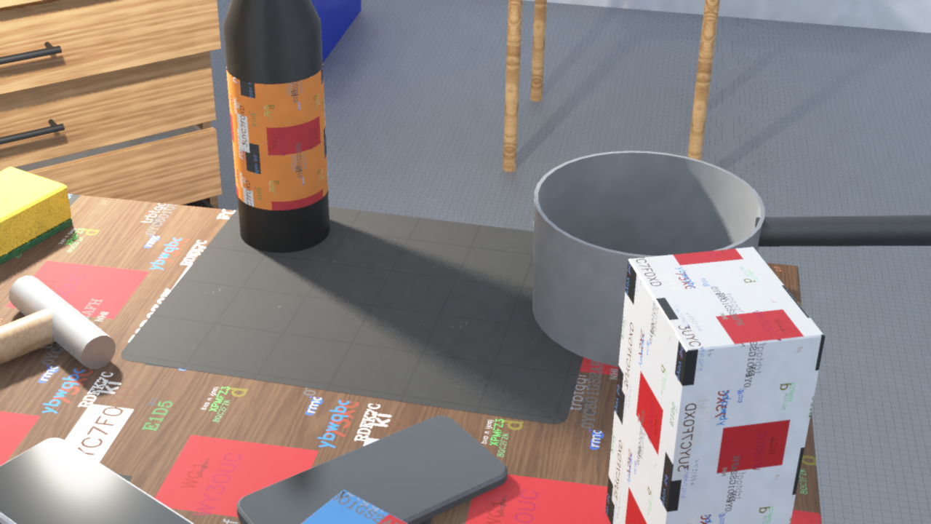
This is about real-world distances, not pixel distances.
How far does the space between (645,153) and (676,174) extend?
3.0 cm

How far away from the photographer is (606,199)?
3.442 feet

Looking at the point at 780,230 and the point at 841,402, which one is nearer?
the point at 780,230

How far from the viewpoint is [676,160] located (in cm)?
102.8

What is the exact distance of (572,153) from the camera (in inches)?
110.72

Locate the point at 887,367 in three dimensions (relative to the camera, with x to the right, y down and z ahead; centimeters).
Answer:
(69.3, 17.4, 212.9)

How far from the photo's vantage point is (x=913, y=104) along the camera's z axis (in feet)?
10.07

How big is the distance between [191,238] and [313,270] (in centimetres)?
11.9

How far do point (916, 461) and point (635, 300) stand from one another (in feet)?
4.50

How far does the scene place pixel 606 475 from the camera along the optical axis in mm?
837

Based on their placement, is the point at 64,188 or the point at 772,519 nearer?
the point at 772,519

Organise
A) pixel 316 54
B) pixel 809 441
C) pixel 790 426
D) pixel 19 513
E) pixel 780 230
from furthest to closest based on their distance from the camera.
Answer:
pixel 316 54
pixel 780 230
pixel 809 441
pixel 19 513
pixel 790 426

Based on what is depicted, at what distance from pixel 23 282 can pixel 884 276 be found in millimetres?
1785

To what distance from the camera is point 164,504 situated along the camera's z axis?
796 millimetres

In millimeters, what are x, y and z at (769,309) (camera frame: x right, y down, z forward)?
(157, 25, 670)

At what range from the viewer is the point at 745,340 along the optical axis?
2.116ft

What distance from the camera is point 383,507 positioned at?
0.80m
